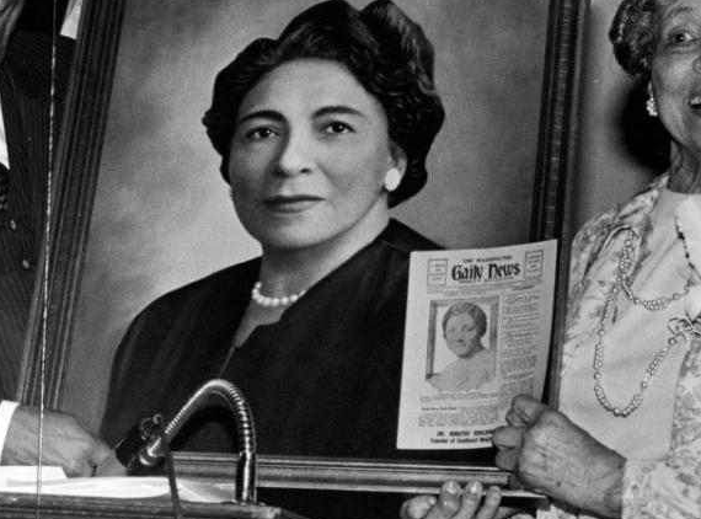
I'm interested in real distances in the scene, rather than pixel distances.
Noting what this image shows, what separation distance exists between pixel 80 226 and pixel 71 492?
0.92 metres

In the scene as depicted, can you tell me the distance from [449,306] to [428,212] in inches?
7.8

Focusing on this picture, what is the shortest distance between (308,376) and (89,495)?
33.2 inches

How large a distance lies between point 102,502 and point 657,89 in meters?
1.24

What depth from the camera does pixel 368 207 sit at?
3194 millimetres

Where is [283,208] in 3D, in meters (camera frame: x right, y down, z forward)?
(-0.11, -0.08, 3.20)

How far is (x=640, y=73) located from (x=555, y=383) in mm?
532

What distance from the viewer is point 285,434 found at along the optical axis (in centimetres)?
300

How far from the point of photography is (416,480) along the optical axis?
294 cm

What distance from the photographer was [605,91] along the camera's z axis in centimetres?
448

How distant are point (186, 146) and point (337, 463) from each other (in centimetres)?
62

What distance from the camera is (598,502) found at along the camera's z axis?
2.79m

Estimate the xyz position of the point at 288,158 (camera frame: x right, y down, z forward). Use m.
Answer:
(-0.10, -0.17, 3.20)

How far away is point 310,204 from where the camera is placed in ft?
10.5

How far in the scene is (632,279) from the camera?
3047 mm

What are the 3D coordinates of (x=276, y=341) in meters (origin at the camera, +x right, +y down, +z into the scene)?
(-0.12, 0.13, 3.13)

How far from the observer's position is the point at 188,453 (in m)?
2.94

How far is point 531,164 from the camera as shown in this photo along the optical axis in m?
3.14
